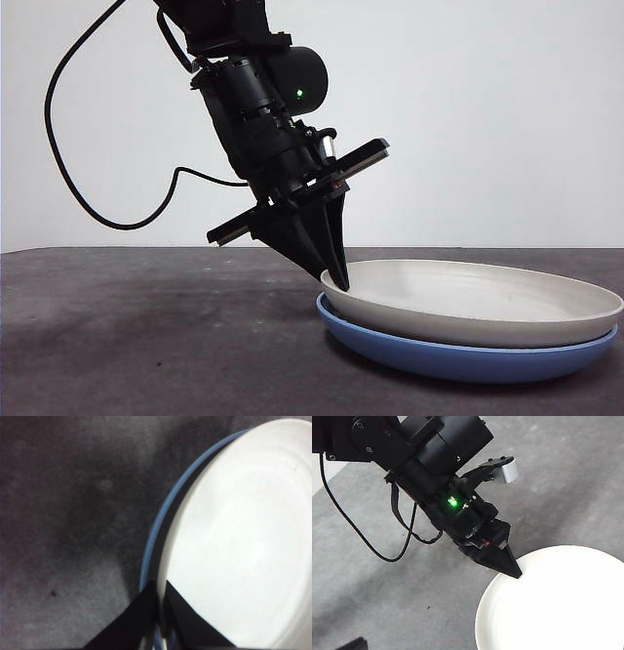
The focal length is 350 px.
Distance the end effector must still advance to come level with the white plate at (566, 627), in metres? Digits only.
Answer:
0.264
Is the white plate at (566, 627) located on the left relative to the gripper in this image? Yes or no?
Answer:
no
